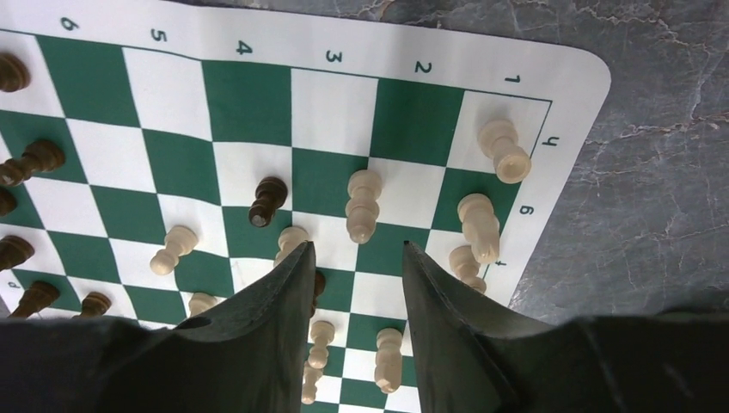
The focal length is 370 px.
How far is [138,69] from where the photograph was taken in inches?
6.33

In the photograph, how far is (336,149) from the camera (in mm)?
175

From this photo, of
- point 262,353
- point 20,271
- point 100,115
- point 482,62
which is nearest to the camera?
point 262,353

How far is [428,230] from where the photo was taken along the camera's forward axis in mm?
198

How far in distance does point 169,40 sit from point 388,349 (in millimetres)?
200

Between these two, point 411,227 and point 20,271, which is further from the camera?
point 20,271

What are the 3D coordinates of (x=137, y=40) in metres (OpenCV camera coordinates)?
(-0.095, -0.070, 0.154)

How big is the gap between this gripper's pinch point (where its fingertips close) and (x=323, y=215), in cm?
5.3

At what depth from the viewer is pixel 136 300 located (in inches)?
9.71

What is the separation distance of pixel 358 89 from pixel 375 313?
0.142m

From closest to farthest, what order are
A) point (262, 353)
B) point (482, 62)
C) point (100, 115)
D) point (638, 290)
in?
point (262, 353), point (482, 62), point (100, 115), point (638, 290)

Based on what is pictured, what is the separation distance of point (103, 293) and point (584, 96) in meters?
0.300

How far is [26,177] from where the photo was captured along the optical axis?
0.173m

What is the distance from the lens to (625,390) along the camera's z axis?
0.030 metres

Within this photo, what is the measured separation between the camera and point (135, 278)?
0.767 ft

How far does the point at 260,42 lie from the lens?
0.496ft

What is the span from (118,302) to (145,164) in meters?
0.120

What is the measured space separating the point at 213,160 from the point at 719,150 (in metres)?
0.234

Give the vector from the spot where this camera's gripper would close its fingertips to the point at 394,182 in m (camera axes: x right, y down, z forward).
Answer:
(0.017, -0.030, 0.034)

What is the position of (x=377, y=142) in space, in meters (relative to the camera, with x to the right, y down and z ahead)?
(0.007, -0.030, 0.172)

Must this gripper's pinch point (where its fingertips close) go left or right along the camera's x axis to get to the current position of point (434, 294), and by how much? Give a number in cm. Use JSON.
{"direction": "right", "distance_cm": 2.0}

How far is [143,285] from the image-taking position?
0.777 ft

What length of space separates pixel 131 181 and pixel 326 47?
0.126 metres

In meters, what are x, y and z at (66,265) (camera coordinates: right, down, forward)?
(-0.188, 0.037, 0.233)

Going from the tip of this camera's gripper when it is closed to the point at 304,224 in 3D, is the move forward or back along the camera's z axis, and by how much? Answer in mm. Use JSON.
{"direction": "forward", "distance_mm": 52}
